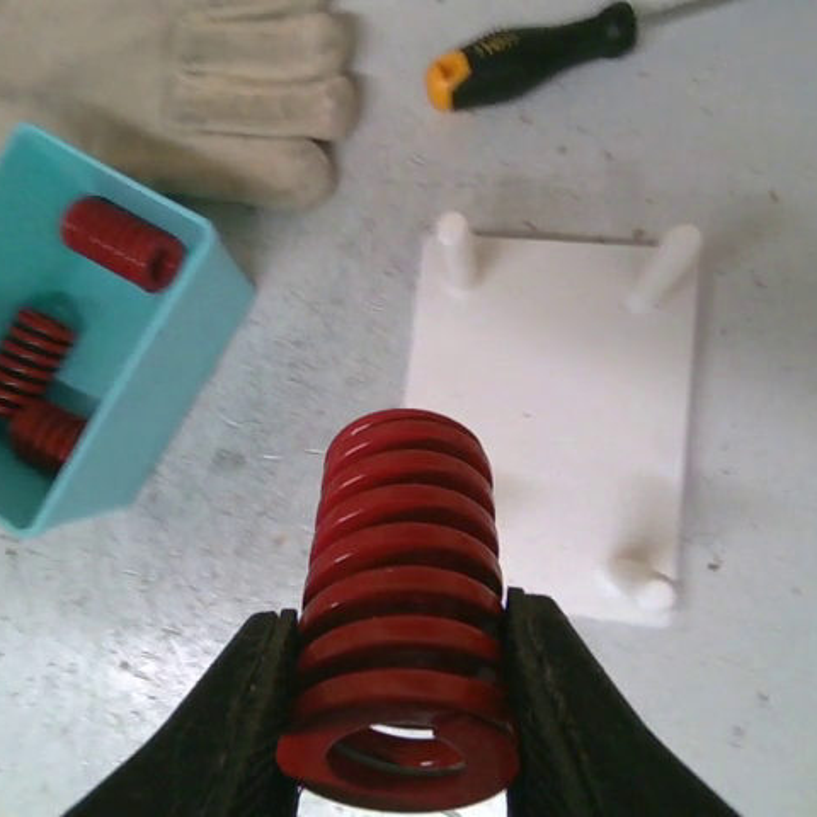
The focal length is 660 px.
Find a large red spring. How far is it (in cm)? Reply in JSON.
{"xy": [404, 724], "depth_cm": 7.8}
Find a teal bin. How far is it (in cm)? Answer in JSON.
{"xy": [135, 373], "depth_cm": 25.8}
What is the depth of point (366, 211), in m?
0.324
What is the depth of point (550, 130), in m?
0.314
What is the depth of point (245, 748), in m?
0.066
